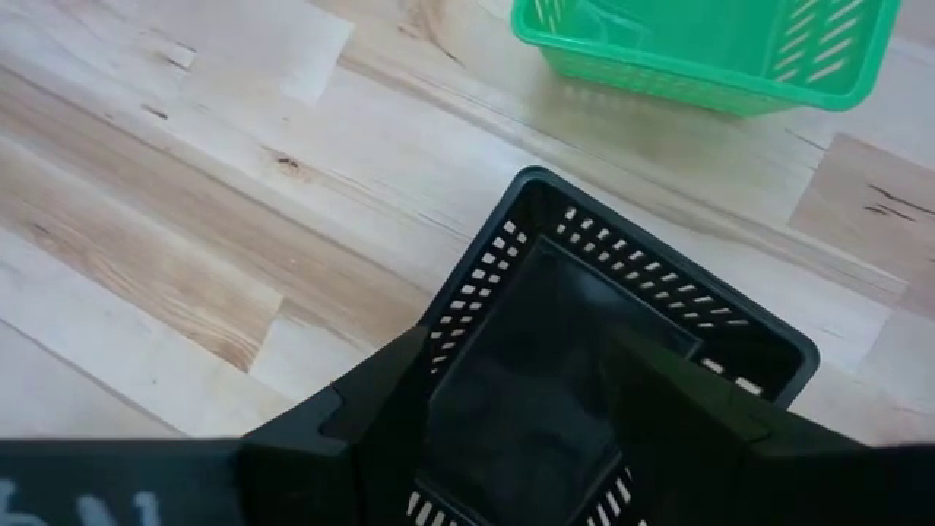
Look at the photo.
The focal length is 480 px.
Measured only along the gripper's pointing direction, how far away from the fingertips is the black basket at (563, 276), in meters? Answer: 0.100 meters
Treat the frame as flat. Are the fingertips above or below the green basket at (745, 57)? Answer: below
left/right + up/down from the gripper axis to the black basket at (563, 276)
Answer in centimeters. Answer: right 2.9 centimeters; down 2.2 centimeters
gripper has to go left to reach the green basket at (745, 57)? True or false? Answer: false
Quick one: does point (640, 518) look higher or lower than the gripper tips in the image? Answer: lower
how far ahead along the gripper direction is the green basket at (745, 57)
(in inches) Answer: 4.9 inches
